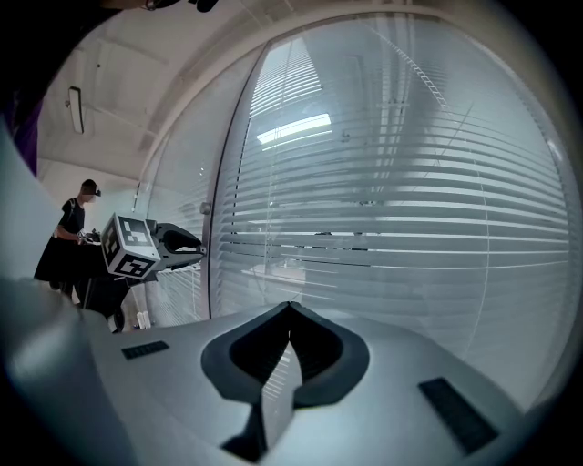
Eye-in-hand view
Query: Point [312, 208] — depth? Reply in plain English.
Result: Point [312, 208] appears at a camera distance of 22.0 cm.
Query: Depth reading at point [188, 212]? Reply in plain English.
Result: The estimated depth of point [188, 212] from the camera is 40.4 cm.
Query: How far does the camera sit from point [281, 300]? Reply in plain English.
Result: The camera depth at point [281, 300] is 22.5 cm.
Query: Roughly how far is point [221, 270] from point [188, 212] in the actual scene? Reply in plain English.
Result: Point [188, 212] lies at a distance from point [221, 270] of about 27.2 cm.
Query: Which would the camera see as farther away: point [374, 271] or point [221, 270]? Reply in plain English.
Result: Out of point [374, 271] and point [221, 270], the one further from the camera is point [221, 270].
Query: Length of the straight line joining point [281, 300] and point [312, 208]? Reply in plain English.
Result: The distance of point [281, 300] from point [312, 208] is about 16.6 cm.
